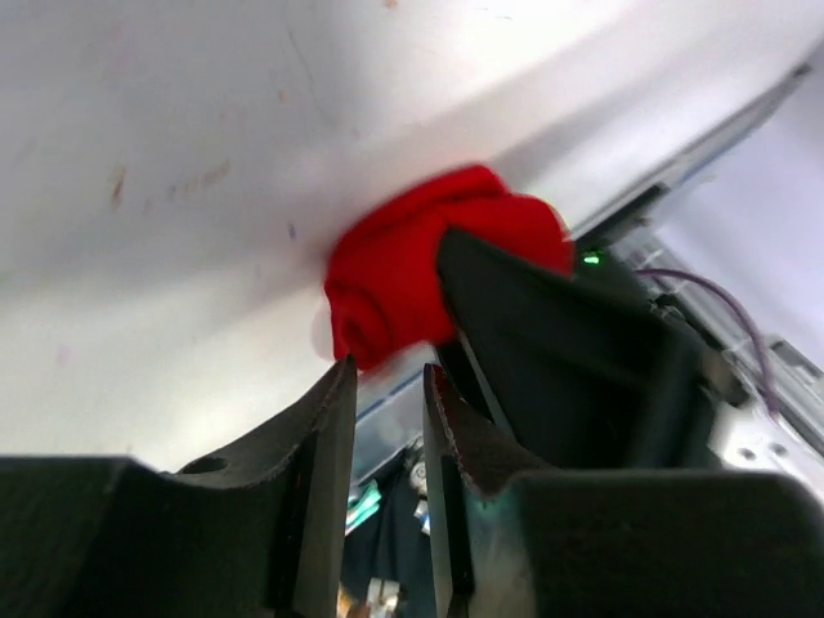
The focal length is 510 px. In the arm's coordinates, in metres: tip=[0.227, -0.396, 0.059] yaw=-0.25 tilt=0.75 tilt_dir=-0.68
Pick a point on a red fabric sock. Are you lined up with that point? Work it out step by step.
Red fabric sock: at (381, 277)
Where the gripper would land, going straight down: (337, 309)
Offset right in the image ~ 0.017 m
Offset up in the image ~ 0.003 m
Image right, in the arm's axes = (cos(yaw), sin(yaw)) = (cos(-0.25), sin(-0.25)) = (0.969, -0.247)
Image up, in the arm's axes = (-sin(yaw), cos(yaw)) = (0.247, 0.969)
Move = offset right * image right + offset up * image up = 0.017 * (0.969, -0.247) + 0.003 * (0.247, 0.969) = (0.017, -0.001) m
New position = tip + move = (0.227, -0.396) + (0.017, -0.001) = (0.244, -0.397) m
Length of the move = sqrt(0.017**2 + (-0.001)**2) = 0.017 m
Lined up (within 0.02 m)? 0.017 < 0.02, so yes
